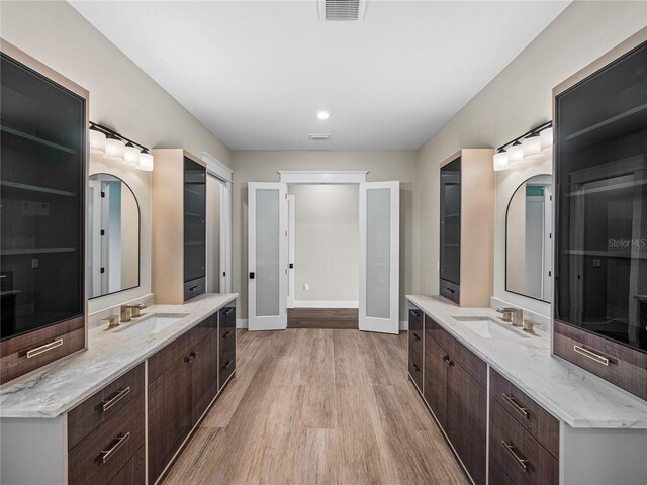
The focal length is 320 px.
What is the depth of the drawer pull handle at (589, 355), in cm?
131.5
